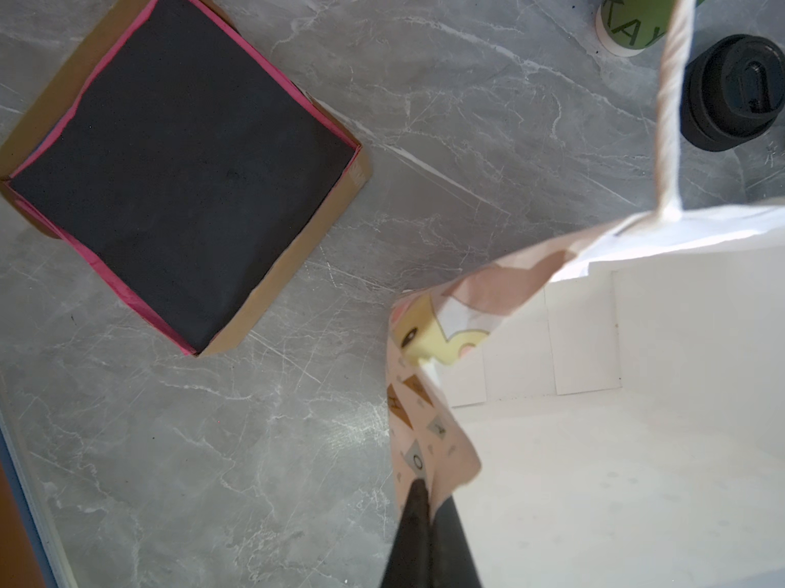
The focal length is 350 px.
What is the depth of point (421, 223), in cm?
33.2
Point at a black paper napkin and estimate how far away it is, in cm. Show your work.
Location: (180, 170)
Endpoints: (104, 262), (269, 75)
Apparent span = √((269 - 104)² + (262 - 75)²) = 249 px
Actual span ≈ 19.3 cm
Depth = focal length · actual span / apparent span = 350 · 19.3 / 249 = 27.1 cm
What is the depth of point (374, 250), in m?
0.33
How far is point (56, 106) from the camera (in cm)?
26.7
